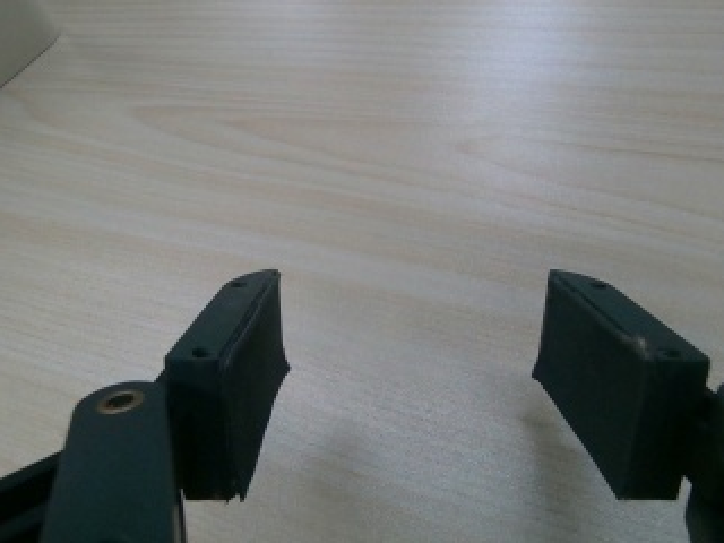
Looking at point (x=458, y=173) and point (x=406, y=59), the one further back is point (x=406, y=59).
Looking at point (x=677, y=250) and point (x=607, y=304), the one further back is point (x=677, y=250).
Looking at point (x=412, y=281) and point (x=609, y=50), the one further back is point (x=609, y=50).
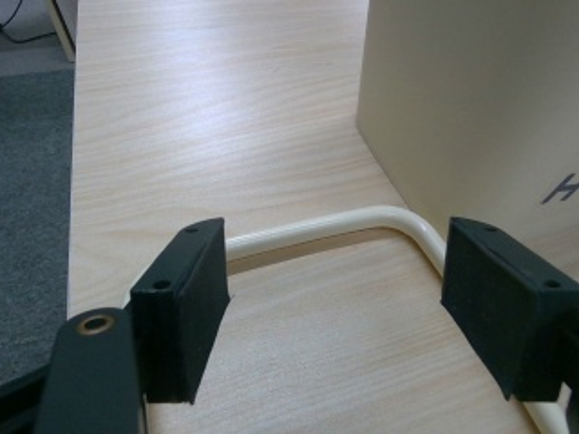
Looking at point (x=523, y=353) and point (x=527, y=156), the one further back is point (x=527, y=156).
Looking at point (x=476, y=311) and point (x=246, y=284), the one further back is point (x=246, y=284).
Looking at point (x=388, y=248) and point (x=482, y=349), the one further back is point (x=388, y=248).
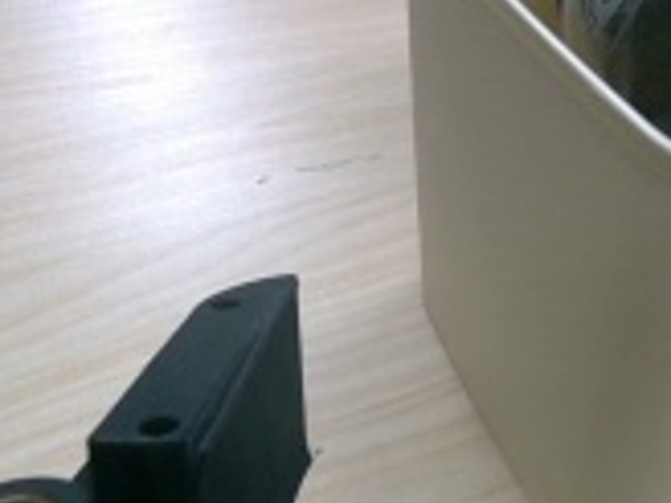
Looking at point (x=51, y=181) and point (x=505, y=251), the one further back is point (x=51, y=181).
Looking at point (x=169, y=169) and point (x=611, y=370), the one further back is point (x=169, y=169).
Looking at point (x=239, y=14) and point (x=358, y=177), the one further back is point (x=239, y=14).
